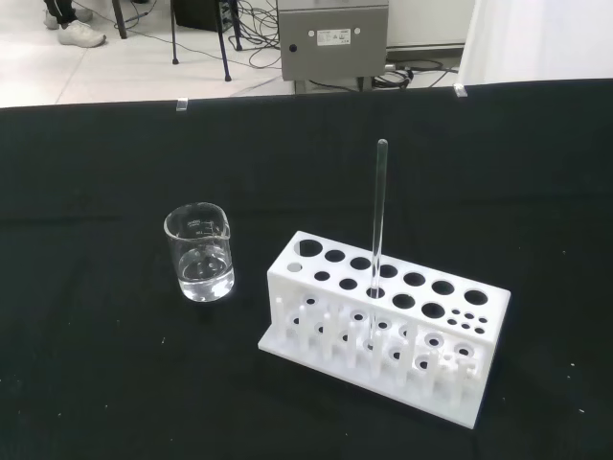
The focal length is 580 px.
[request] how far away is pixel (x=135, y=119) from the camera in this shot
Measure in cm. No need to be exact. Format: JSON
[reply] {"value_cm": 101}
